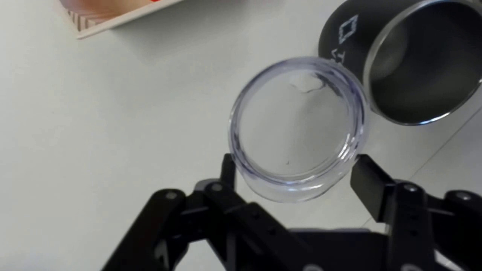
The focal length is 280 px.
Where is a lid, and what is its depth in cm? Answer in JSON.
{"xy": [287, 144], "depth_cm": 31.5}
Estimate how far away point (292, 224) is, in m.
0.381
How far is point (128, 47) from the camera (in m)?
0.253
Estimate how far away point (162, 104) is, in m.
0.281
